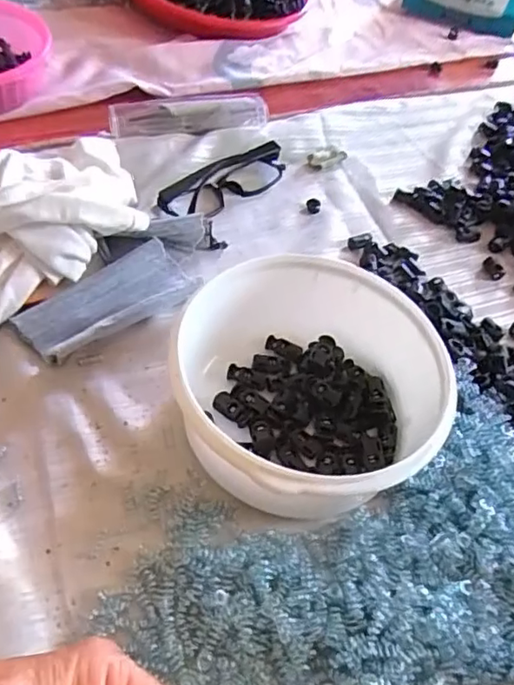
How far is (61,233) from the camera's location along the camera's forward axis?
1.338ft

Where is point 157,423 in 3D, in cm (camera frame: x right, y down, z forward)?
(-6.5, 5.3, 37.8)

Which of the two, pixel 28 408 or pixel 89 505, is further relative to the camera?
pixel 28 408

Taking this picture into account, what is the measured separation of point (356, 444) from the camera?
379mm

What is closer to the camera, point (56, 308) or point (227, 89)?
point (56, 308)

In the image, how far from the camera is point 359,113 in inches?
25.41

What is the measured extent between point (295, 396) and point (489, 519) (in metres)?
0.134

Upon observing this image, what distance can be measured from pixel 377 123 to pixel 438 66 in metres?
0.192

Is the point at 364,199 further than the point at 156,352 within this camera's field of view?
Yes

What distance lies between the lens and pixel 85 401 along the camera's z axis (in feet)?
1.258

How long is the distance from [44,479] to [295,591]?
6.33 inches

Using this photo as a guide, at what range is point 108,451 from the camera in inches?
14.30

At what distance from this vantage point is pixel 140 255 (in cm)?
43.9

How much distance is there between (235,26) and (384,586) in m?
0.674

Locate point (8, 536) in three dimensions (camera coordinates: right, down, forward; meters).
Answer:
(-0.141, 0.110, 0.321)

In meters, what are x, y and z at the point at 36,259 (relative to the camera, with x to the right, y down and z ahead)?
(-0.158, -0.060, 0.408)

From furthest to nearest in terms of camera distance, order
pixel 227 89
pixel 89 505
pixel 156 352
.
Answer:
pixel 227 89 > pixel 156 352 > pixel 89 505

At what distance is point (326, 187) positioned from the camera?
1.852 feet

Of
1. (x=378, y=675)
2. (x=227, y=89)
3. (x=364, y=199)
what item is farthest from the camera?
(x=227, y=89)

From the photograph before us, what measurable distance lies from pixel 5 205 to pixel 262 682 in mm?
336

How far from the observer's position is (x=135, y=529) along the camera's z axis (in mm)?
334

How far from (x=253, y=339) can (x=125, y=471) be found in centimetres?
13.5

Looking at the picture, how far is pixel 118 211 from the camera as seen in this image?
42.2cm
